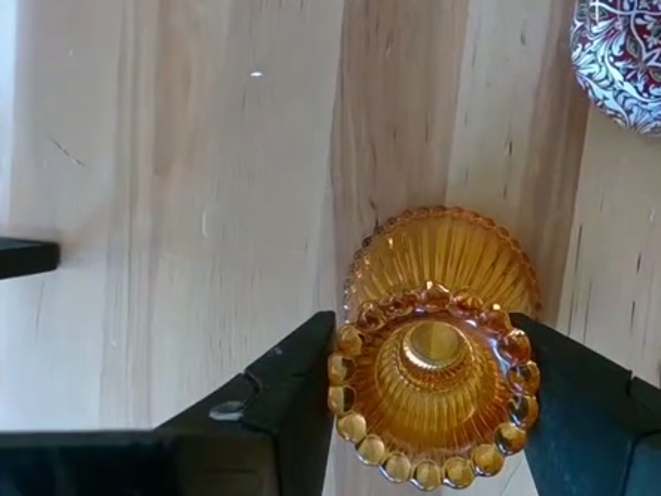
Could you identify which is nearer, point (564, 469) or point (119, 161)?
point (564, 469)

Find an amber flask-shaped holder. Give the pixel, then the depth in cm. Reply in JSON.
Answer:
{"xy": [436, 310], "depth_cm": 8.9}

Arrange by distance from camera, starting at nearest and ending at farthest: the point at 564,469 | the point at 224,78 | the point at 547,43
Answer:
the point at 564,469 → the point at 547,43 → the point at 224,78

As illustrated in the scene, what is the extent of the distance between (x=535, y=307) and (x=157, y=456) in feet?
0.43

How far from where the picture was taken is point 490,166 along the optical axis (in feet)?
0.49

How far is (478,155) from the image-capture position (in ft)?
0.49

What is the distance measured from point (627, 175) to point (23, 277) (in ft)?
0.71

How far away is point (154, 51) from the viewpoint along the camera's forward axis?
171 millimetres

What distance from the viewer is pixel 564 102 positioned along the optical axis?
5.58 inches

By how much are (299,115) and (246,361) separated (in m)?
0.09

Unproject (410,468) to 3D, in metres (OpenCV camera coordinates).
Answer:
(0.014, 0.040, 0.085)

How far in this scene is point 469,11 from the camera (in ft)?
0.48

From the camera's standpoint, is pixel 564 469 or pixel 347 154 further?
pixel 347 154

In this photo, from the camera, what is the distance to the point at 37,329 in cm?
19.4

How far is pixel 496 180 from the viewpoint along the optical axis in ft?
0.49

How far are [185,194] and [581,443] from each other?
0.477ft

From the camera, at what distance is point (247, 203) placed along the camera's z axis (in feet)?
0.55

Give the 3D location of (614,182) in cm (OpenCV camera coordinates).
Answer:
(8.7, -2.0, 14.1)
